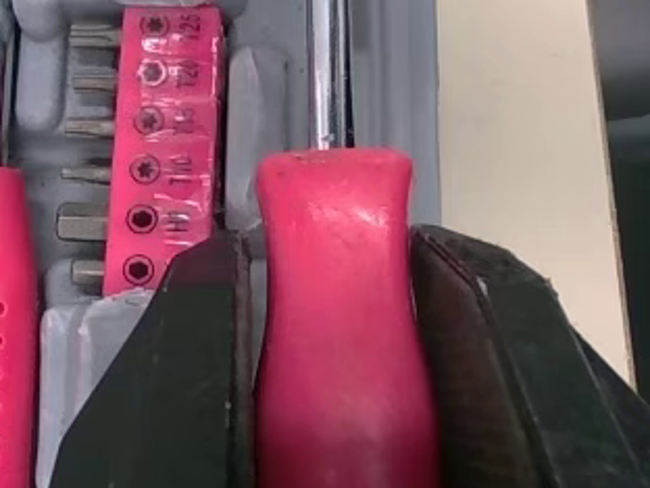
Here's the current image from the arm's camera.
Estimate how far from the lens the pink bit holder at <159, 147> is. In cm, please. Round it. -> Somewhere near 13 cm.
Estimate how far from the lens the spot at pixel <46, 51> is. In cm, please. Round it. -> Somewhere near 13 cm.
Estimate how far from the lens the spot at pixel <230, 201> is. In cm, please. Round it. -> Somewhere near 13 cm.
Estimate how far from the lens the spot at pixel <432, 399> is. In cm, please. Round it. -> Somewhere near 8 cm.
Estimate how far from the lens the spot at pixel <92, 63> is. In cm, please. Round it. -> Somewhere near 13 cm.
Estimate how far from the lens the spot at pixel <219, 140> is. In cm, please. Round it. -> Somewhere near 13 cm.
